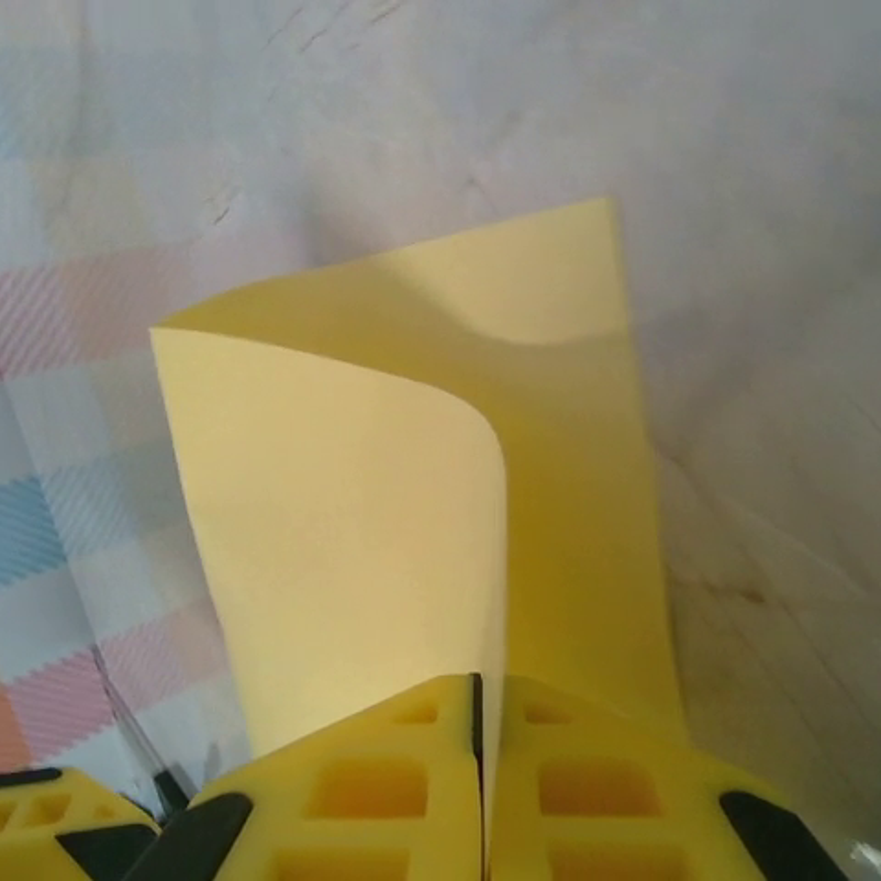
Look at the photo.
The paper at [413, 450] within 2 centimetres of the fingers' ends?
no
